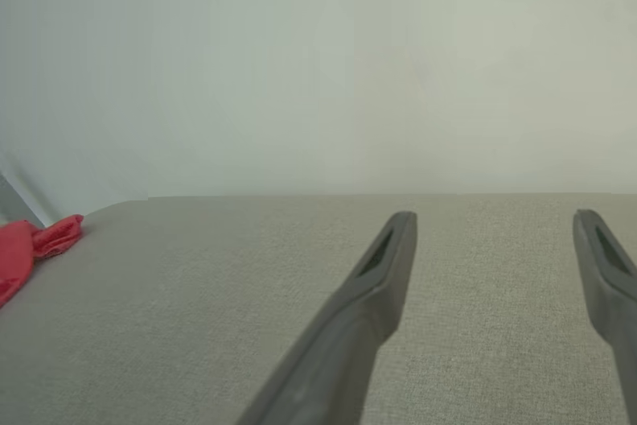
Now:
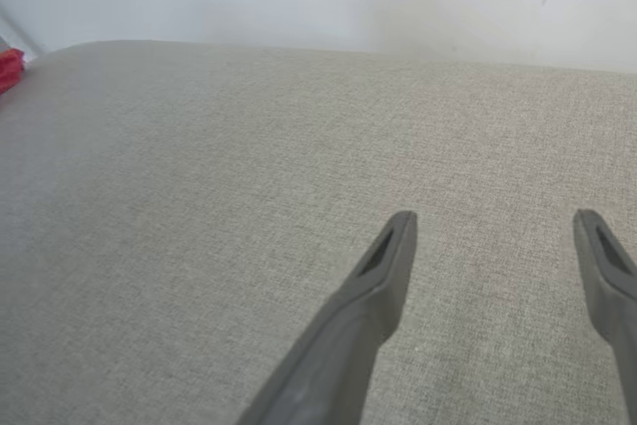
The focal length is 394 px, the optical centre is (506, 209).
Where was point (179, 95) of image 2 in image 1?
[248, 234]
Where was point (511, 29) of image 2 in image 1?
[478, 168]
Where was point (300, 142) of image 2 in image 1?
[351, 257]
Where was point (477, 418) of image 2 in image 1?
[491, 389]
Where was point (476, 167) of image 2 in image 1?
[470, 260]
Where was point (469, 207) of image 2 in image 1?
[469, 283]
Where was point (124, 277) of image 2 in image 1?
[249, 350]
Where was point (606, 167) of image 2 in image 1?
[549, 251]
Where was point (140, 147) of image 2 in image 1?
[231, 271]
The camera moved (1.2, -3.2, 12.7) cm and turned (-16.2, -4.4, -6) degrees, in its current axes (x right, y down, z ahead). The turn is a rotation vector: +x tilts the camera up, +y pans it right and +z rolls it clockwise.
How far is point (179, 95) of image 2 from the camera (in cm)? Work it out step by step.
In image 1: (248, 234)
Lens distortion: too large to triangulate
Estimated depth ≈ 29.2 cm
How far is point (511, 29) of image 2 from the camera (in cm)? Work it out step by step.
In image 1: (478, 168)
Lens distortion: small
Without the rotation = (478, 168) rotated by (16.2, 4.4, 6) degrees = (518, 48)
Disparity in y = 48 - 29 = 19 px
Pixels from centre = 48 - 209 = -161 px
Depth = (focal length · move down - pixels from centre · move ahead) / disparity = (394 · (-3.2) - (-161) · 12.7) / 19 = (-1260.8 - (-2044.7)) / 19 = 783.9 / 19 = 41.3 cm
